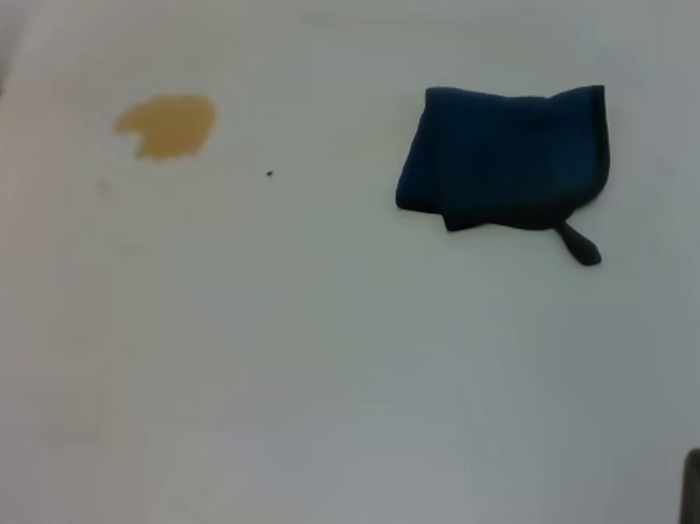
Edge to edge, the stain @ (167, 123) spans 70 mm.
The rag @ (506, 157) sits 579 mm from the camera.
